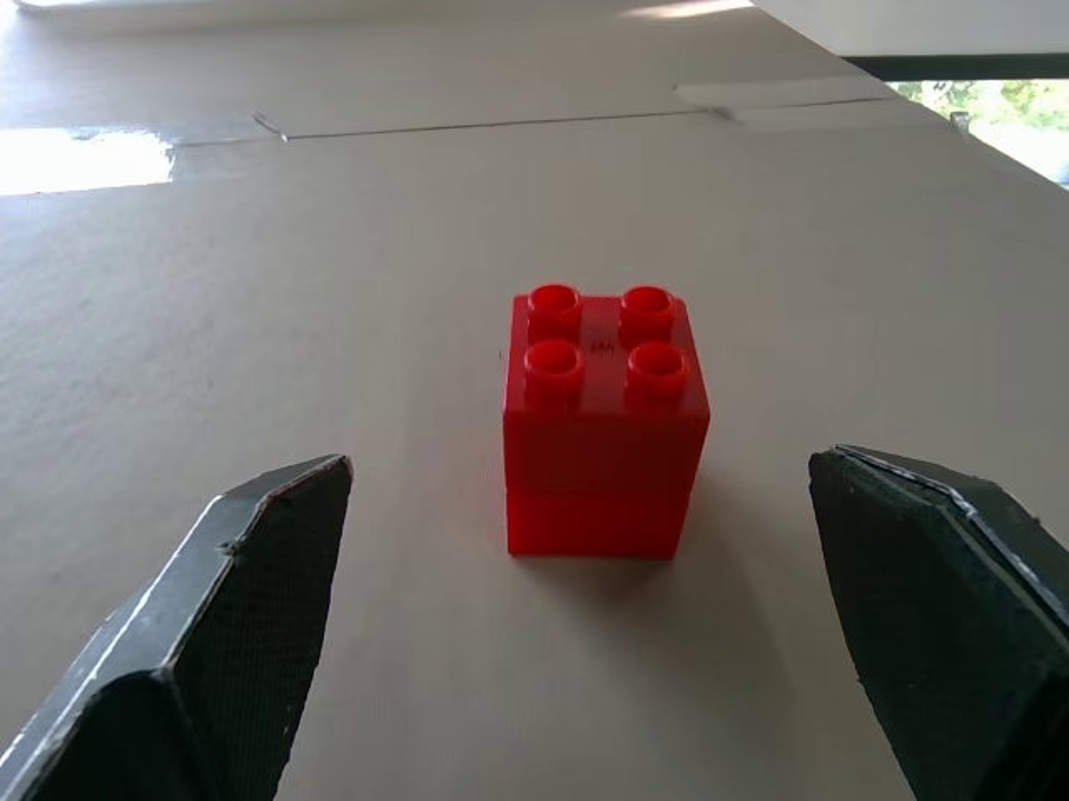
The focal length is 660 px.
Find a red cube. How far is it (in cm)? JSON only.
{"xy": [603, 423], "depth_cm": 10.5}
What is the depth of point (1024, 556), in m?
0.063
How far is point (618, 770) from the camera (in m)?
0.096
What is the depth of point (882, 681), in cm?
7.8
